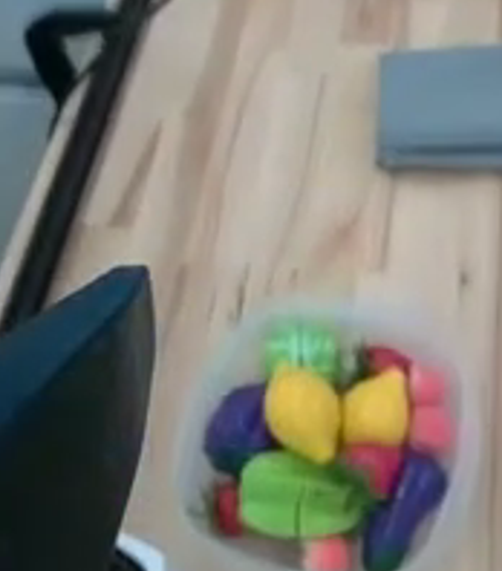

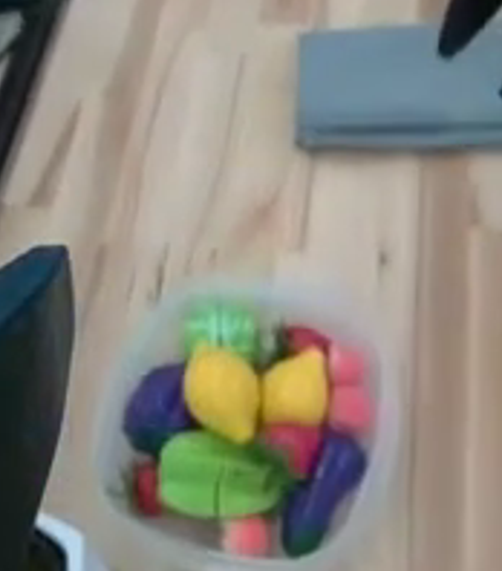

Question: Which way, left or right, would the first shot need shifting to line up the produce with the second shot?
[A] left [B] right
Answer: A

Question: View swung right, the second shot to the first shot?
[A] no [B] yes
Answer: A

